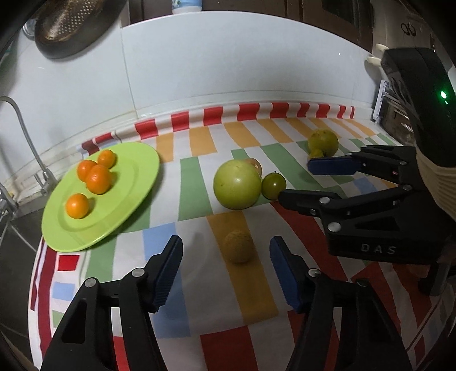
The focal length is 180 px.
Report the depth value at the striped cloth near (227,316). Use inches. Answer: 4.3
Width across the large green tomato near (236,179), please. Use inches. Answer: 1.8
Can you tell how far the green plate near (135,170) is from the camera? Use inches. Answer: 9.1
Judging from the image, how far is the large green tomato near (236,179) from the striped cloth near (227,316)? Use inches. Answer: 4.6
